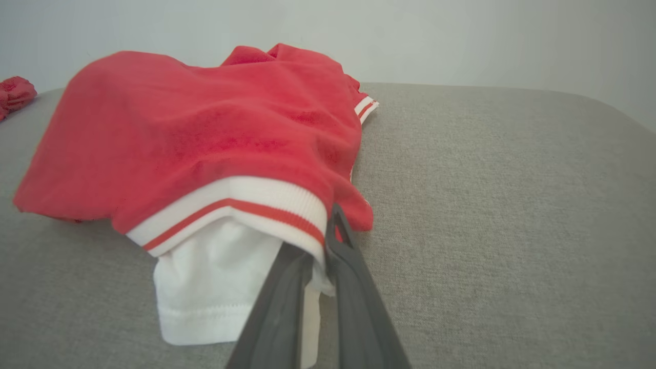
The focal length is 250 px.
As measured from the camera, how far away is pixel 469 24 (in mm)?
449

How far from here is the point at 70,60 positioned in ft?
1.947

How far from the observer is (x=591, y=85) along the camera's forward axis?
47.1 centimetres

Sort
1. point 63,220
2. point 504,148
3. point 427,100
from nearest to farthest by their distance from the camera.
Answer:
point 63,220, point 504,148, point 427,100

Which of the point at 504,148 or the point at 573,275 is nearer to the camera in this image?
the point at 573,275

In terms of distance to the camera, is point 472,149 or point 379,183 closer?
point 379,183

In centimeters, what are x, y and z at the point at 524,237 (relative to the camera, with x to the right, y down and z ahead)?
(12.3, 2.0, 15.6)

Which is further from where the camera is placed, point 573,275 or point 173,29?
point 173,29

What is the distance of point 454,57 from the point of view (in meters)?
0.485

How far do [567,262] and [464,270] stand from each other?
63 millimetres

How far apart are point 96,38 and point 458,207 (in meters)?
0.840

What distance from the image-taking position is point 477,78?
50.0 centimetres

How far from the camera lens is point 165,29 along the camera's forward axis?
1.736 feet

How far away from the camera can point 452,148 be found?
22.3 cm

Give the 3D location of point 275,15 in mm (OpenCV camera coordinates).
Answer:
(-106, -375, 486)

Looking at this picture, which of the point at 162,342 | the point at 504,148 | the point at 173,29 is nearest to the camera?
the point at 162,342

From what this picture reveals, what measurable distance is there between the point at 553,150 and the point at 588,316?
162 millimetres

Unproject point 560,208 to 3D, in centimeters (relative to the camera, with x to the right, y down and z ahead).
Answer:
(16.2, 0.2, 17.2)

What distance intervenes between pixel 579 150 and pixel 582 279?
0.503 ft

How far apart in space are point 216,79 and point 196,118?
67 millimetres

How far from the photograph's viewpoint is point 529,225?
0.162m

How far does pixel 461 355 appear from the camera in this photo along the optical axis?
0.375ft

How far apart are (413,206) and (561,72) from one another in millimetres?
556
